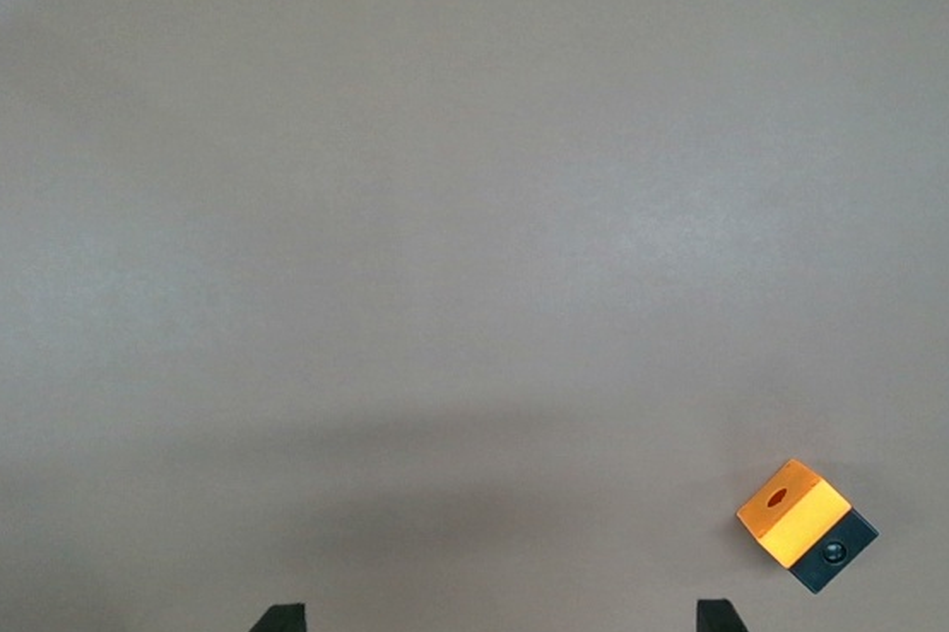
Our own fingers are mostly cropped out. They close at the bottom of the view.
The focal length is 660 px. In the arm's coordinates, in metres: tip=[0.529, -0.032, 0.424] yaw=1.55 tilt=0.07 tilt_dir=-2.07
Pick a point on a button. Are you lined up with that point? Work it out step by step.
Button: at (831, 557)
Going straight down, the gripper lands at: (560, 397)
Error right in the image: about 0.216 m
Error up in the image: about -0.120 m
Image right, in the arm's axes = (cos(yaw), sin(yaw)) = (cos(1.55), sin(1.55)) = (0.021, 1.000)
Image up, in the arm's axes = (-sin(yaw), cos(yaw)) = (-1.000, 0.021)
Move = error right * image right + error up * image up = 0.216 * (0.021, 1.000) + (-0.120) * (-1.000, 0.021) = (0.125, 0.213) m
New position = tip + move = (0.529, -0.032) + (0.125, 0.213) = (0.654, 0.181) m
Distance to move = sqrt(0.125^2 + 0.213^2) = 0.247 m
Lined up (within 0.02 m)? 0.247 >= 0.02, so no
